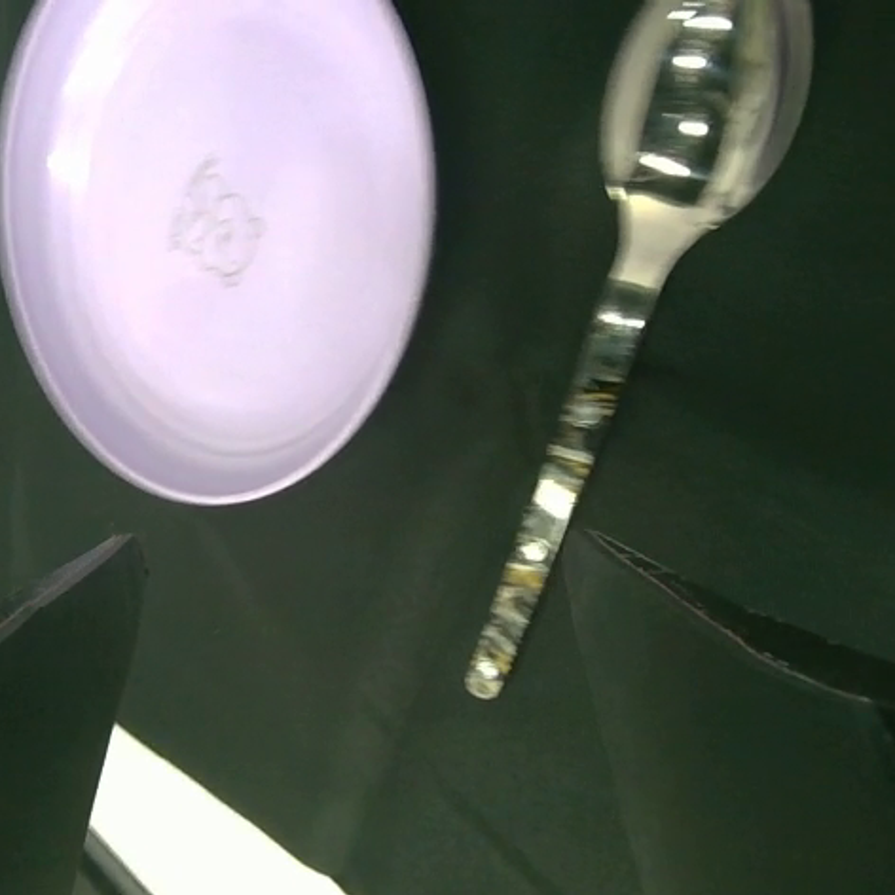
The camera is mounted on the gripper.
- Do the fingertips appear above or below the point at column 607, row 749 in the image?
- Above.
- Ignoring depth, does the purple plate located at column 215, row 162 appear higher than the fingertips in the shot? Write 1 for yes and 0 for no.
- 1.
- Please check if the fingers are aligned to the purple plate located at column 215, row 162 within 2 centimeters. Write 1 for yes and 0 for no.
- 0
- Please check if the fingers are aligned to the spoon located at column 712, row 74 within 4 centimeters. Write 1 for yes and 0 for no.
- 0
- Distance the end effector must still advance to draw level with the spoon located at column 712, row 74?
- 10.5 centimeters.
